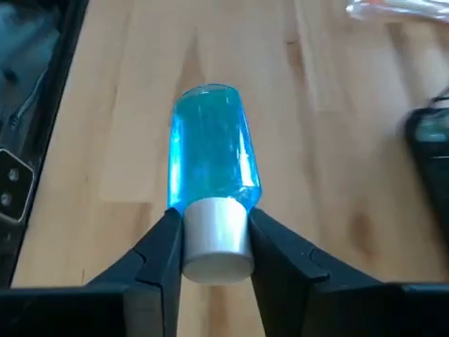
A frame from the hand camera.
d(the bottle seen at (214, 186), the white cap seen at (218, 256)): 0.9 inches
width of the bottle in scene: 1.3 inches
